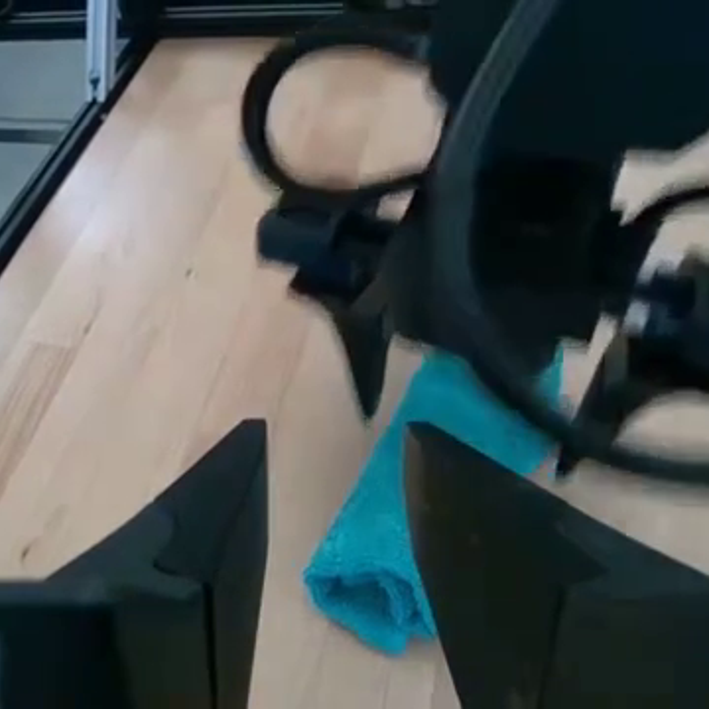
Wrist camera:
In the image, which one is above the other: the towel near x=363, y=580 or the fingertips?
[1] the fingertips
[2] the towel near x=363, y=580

1

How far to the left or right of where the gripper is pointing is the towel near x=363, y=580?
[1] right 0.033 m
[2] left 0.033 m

1

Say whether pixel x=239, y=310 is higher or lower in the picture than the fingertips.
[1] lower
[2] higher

2

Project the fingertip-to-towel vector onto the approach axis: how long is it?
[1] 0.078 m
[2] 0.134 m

2

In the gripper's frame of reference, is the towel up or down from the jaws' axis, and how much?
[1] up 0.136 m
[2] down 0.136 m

2

